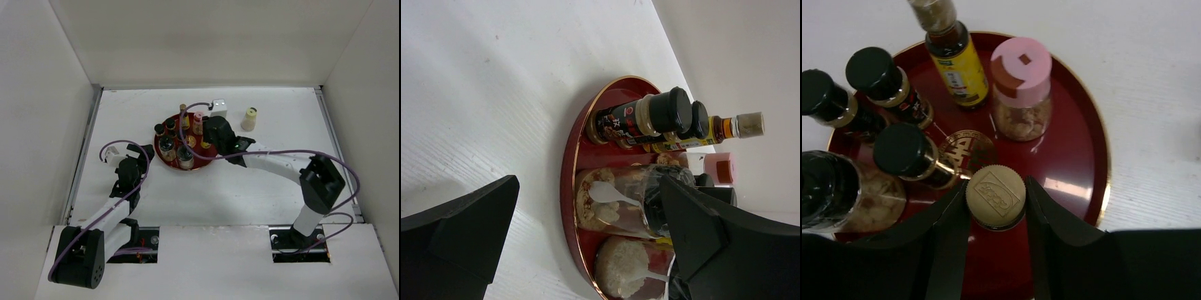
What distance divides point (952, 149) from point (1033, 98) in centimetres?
12.9

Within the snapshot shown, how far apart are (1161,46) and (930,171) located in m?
0.305

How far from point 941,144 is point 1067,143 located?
0.465ft

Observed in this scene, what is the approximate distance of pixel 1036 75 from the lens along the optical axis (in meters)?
0.200

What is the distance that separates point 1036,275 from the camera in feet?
0.329

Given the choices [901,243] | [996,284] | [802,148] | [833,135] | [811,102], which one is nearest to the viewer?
[901,243]

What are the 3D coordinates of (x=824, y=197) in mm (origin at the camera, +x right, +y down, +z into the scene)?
(-125, 34, 189)

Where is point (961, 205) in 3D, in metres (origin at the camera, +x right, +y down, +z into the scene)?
(-0.017, 0.024, 0.117)

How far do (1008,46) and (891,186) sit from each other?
6.89 inches

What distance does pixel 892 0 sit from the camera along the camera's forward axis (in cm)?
37.5

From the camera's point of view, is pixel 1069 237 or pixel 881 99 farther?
pixel 881 99

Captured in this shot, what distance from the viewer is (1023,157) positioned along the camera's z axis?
0.295 meters

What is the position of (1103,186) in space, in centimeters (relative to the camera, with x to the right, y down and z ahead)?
(10.0, 3.6, 26.1)

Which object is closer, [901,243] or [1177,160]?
[901,243]

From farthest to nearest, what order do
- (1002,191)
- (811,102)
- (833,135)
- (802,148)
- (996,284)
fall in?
(802,148) > (833,135) > (996,284) > (811,102) > (1002,191)

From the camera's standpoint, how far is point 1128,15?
1.092 feet

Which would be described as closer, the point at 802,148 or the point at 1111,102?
the point at 1111,102

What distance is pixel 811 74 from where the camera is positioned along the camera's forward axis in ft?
0.732

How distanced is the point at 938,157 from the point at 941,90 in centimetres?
12.7

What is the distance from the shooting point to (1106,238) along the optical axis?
0.122ft

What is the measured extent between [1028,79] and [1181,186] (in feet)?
0.672

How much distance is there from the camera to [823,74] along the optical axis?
0.731 feet

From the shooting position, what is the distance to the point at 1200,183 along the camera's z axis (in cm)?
27.2
